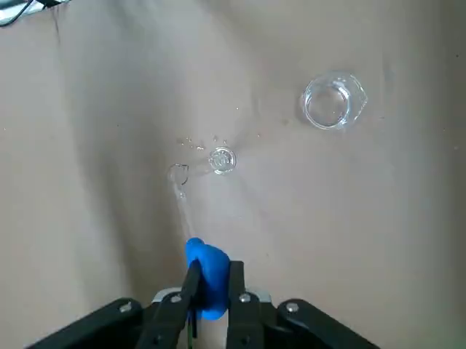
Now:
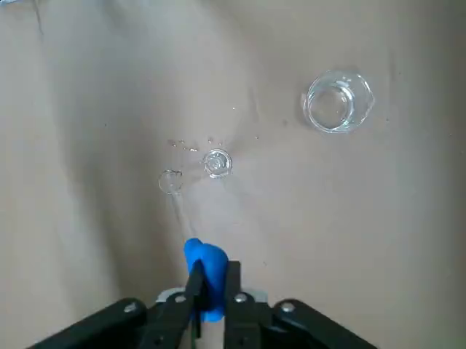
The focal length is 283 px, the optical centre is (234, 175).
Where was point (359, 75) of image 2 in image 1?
[352, 76]
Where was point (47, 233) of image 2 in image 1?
[64, 227]
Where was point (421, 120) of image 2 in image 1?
[414, 117]
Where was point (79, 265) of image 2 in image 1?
[93, 257]
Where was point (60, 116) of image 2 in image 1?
[75, 118]
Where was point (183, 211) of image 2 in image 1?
[190, 205]
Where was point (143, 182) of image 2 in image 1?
[153, 178]
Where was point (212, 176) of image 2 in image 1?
[217, 172]
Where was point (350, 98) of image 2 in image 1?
[347, 97]
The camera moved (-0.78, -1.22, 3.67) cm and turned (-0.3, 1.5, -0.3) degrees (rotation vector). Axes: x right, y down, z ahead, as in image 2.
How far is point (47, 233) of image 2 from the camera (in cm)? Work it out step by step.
In image 1: (64, 227)
Lens distortion: small
Without the rotation = (64, 227) rotated by (0.3, -1.5, 0.3) degrees = (54, 225)
Disparity in y = 225 − 233 = -8 px, too small to triangulate
Depth by eye ≈ 68.0 cm
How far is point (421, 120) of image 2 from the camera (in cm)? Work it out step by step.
In image 1: (414, 117)
Lens distortion: small
Without the rotation = (414, 117) rotated by (0.3, -1.5, 0.3) degrees = (404, 117)
Disparity in x = 404 − 421 = -17 px
Pixels from centre = 404 − 234 = 170 px
Depth = (focal length × move right − pixels from centre × move ahead) ÷ disparity = (283 × (-0.78) − 170 × 3.67) ÷ (-17) = (-220.74 − 623.9) ÷ (-17) = -844.64 ÷ (-17) = 49.7 cm
